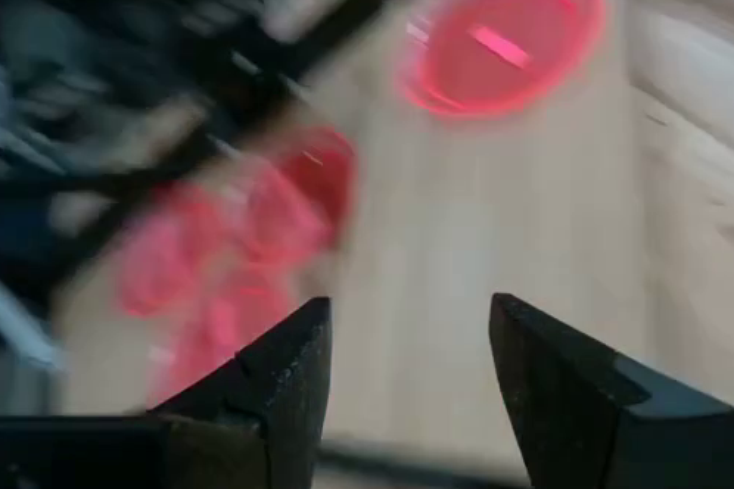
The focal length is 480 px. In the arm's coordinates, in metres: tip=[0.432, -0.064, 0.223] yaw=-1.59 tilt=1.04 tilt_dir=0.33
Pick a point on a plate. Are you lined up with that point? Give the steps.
Plate: at (503, 41)
Spot straight below the gripper: (585, 456)
Offset right in the picture ≈ 0.019 m (measured in the arm's xy plane; from this camera angle, the point appears left of the landing spot)
Offset up in the picture ≈ 0.289 m
Picture right, in the arm's axes = (cos(yaw), sin(yaw)) = (cos(-1.59), sin(-1.59)) = (-0.019, -1.000)
Picture up, in the arm's axes = (-sin(yaw), cos(yaw)) = (1.000, -0.019)
Move = offset right × picture right + offset up × picture up = 0.019 × (-0.019, -1.000) + 0.289 × (1.000, -0.019) = (0.289, -0.024) m
New position = tip + move = (0.432, -0.064) + (0.289, -0.024) = (0.721, -0.088) m
Distance to move = √(0.289² + (-0.024)²) = 0.290 m
Lined up (within 0.02 m)? 0.290 ≥ 0.02, so no
